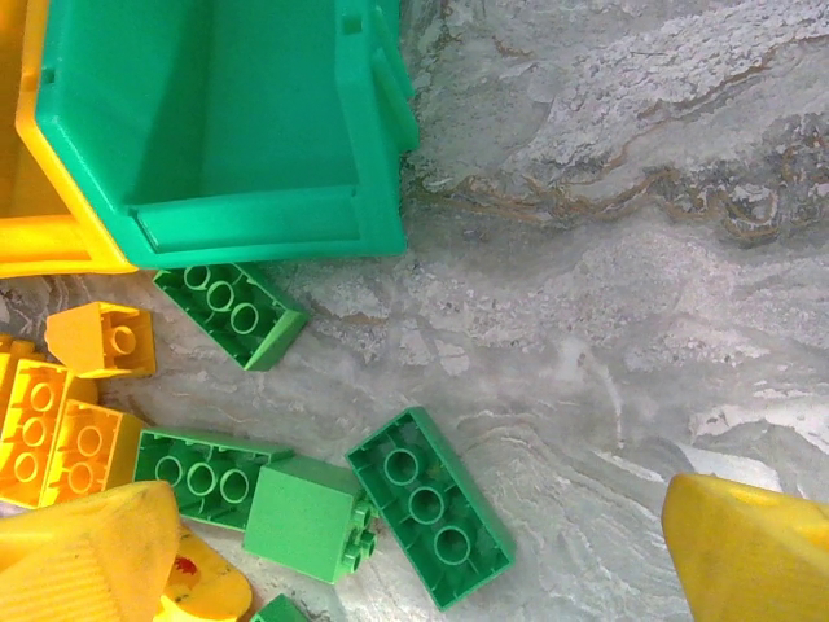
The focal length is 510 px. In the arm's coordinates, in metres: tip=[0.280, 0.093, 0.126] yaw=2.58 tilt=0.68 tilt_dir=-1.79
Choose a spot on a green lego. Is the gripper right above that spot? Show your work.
Green lego: pixel (456, 541)
Where the gripper would land: (495, 452)
Gap right in the image: about -0.015 m
Gap up in the image: about -0.031 m
Image right, in the arm's axes = (cos(yaw), sin(yaw)) = (cos(2.58), sin(2.58)) = (-0.846, 0.533)
Image up, in the arm's axes = (-sin(yaw), cos(yaw)) = (-0.533, -0.846)
Move = gap right * image right + gap up * image up = -0.015 * (-0.846, 0.533) + (-0.031) * (-0.533, -0.846) = (0.029, 0.018) m
New position = tip + move = (0.280, 0.093) + (0.029, 0.018) = (0.309, 0.111) m
Length of the move = sqrt(0.029^2 + 0.018^2) = 0.034 m
Lined up (within 0.02 m)? 0.034 >= 0.02, so no
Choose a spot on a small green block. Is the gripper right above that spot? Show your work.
Small green block: pixel (251, 318)
Where the gripper would land: (495, 452)
Gap right in the image: about -0.101 m
Gap up in the image: about 0.058 m
Image right, in the arm's axes = (cos(yaw), sin(yaw)) = (cos(2.58), sin(2.58)) = (-0.846, 0.533)
Image up, in the arm's axes = (-sin(yaw), cos(yaw)) = (-0.533, -0.846)
Move = gap right * image right + gap up * image up = -0.101 * (-0.846, 0.533) + 0.058 * (-0.533, -0.846) = (0.055, -0.103) m
New position = tip + move = (0.280, 0.093) + (0.055, -0.103) = (0.335, -0.010) m
Length of the move = sqrt(0.055^2 + (-0.103)^2) = 0.117 m
Lined up (within 0.02 m)? 0.117 >= 0.02, so no
